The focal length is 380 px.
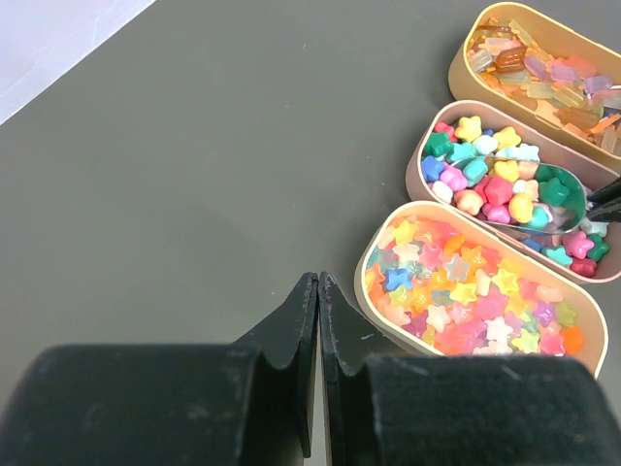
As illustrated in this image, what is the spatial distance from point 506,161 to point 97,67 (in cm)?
36.9

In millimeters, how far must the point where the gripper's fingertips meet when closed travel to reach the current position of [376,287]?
159

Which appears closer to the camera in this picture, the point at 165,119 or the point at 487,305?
the point at 487,305

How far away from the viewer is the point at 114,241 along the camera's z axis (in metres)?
0.306

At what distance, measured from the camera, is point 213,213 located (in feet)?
1.046

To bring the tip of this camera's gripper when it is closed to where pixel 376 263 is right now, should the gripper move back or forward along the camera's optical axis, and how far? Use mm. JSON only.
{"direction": "forward", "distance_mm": 153}

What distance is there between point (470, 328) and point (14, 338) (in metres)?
0.349

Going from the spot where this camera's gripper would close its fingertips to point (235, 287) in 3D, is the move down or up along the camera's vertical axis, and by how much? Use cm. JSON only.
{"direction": "down", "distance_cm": 2.5}

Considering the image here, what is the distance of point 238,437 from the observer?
0.034 metres

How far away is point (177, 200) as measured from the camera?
318 millimetres

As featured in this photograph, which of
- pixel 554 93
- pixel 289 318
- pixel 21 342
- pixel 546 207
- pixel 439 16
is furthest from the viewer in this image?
pixel 439 16

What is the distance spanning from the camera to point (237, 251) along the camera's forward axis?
1.026 feet

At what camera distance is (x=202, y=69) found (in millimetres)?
348

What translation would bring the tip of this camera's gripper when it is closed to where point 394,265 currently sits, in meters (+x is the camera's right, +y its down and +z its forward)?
(0.062, 0.006, 0.155)

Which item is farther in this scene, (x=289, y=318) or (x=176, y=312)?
(x=176, y=312)

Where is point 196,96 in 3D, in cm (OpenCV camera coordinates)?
(-10.8, -12.4, 34.1)

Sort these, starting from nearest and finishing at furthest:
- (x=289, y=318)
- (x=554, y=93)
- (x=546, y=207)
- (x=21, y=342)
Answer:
(x=289, y=318) < (x=21, y=342) < (x=546, y=207) < (x=554, y=93)

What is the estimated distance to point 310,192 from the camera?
1.085 feet

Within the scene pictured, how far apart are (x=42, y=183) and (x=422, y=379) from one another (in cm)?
36.9

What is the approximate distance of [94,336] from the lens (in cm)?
28.8

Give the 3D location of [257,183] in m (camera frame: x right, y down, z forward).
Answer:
(-0.050, -0.044, 0.328)

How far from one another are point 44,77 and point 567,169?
0.465 m

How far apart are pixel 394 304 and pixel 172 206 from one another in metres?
0.199

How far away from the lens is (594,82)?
1.172 feet

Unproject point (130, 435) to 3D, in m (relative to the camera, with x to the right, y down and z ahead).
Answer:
(-0.015, 0.016, 0.030)

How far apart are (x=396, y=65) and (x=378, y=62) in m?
0.018

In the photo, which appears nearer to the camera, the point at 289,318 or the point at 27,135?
the point at 289,318
